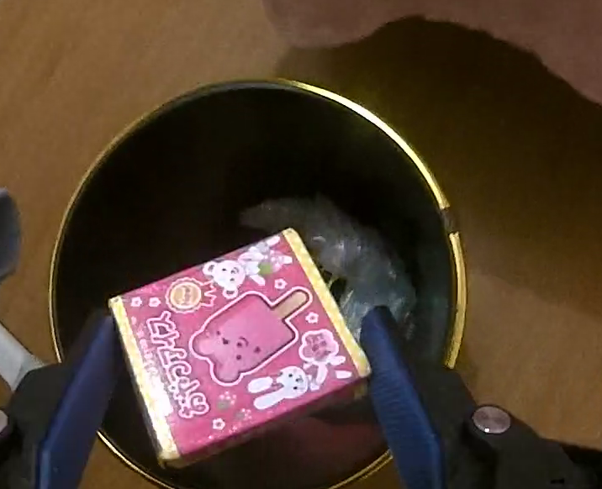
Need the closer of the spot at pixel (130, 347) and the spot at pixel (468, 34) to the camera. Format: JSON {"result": "spot at pixel (130, 347)"}
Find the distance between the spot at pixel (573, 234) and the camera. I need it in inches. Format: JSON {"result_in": 18.0}
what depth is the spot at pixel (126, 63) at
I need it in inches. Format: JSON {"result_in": 24.3}
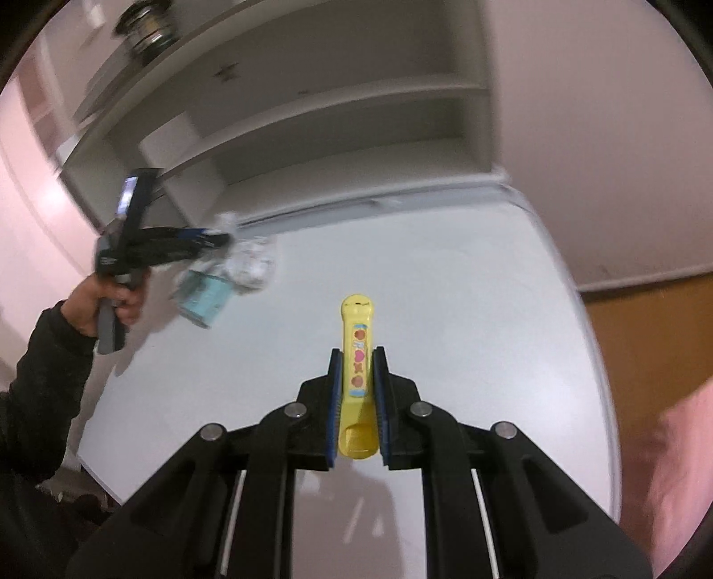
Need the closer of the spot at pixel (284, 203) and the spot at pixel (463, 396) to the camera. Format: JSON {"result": "spot at pixel (463, 396)"}
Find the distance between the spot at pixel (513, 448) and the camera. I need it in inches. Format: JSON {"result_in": 2.4}
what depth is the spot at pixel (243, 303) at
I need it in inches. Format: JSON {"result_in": 10.9}
